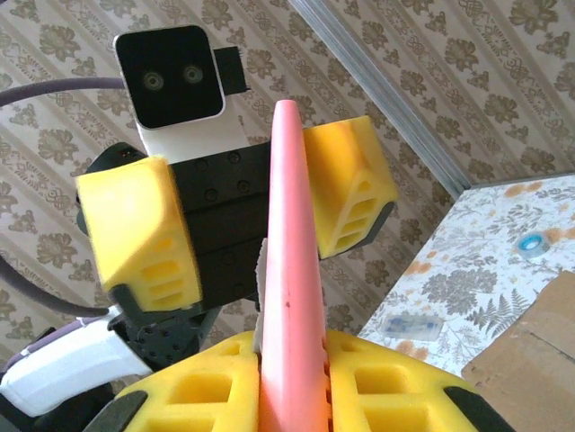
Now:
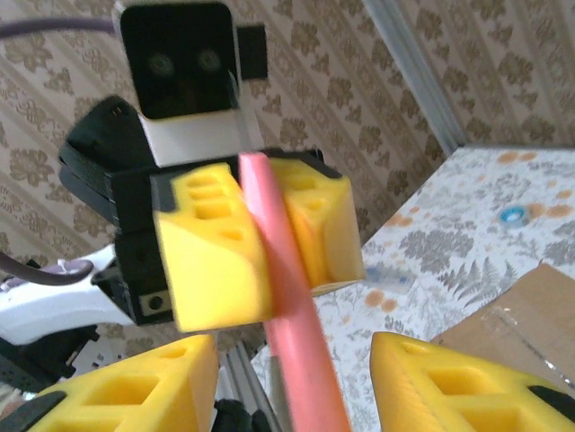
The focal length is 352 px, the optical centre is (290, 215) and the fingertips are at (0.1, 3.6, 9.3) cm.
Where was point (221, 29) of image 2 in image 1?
[199, 47]
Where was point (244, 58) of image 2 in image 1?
[223, 75]
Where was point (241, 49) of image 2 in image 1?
[219, 67]
